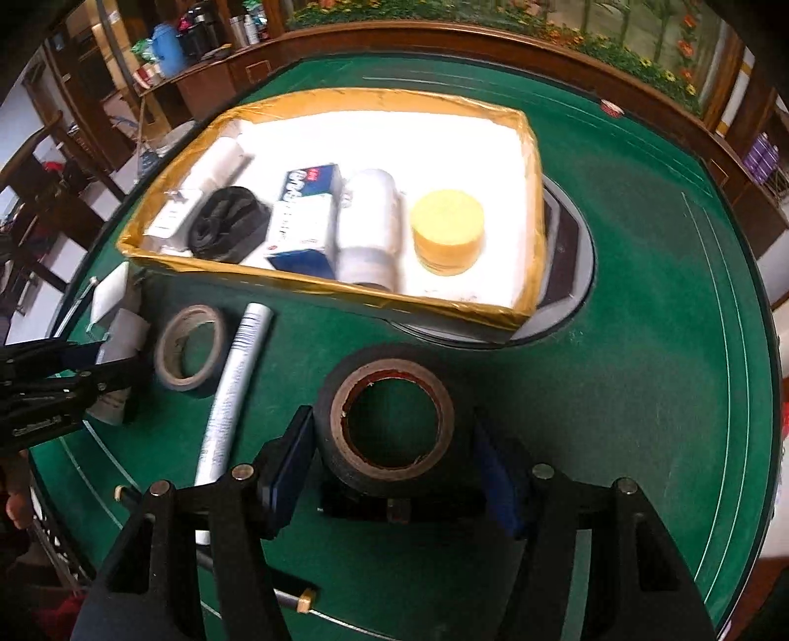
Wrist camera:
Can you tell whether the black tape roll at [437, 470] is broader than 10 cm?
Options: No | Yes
No
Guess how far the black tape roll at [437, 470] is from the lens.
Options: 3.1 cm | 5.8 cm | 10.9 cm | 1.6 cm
10.9 cm
